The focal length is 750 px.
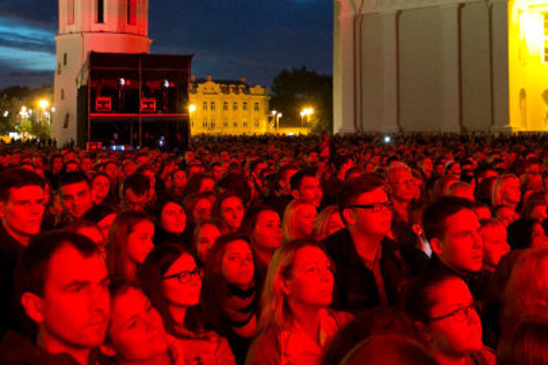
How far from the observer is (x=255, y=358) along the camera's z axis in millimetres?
3873

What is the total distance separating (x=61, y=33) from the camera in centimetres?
6749

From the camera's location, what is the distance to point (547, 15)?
41804mm

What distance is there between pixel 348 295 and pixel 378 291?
23 cm

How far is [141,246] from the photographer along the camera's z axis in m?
5.45

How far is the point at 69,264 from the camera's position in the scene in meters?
3.37

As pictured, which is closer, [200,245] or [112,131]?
[200,245]

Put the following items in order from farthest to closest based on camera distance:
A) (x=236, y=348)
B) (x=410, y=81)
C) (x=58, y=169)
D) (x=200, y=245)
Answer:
(x=410, y=81) > (x=58, y=169) > (x=200, y=245) > (x=236, y=348)

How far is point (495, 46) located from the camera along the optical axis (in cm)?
4093

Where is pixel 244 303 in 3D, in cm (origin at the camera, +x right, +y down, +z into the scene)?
(-20, 82, 518)

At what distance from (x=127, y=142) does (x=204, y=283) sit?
31745 millimetres

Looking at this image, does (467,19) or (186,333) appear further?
(467,19)

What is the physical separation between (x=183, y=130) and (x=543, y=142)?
17.3 meters

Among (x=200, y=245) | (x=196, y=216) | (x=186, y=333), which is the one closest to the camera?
(x=186, y=333)

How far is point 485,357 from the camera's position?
3.63 meters

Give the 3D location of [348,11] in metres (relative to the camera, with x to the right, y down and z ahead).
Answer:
(4.83, -11.12, 47.71)

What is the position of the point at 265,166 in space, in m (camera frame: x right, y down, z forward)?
(-0.14, -0.29, 13.79)

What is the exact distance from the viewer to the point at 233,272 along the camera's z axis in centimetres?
508

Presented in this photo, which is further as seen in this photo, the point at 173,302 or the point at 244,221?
the point at 244,221

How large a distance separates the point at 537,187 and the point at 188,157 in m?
7.87

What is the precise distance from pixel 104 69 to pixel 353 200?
31.8m

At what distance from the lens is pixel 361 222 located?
18.4ft

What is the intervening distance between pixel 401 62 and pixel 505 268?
42.5 metres
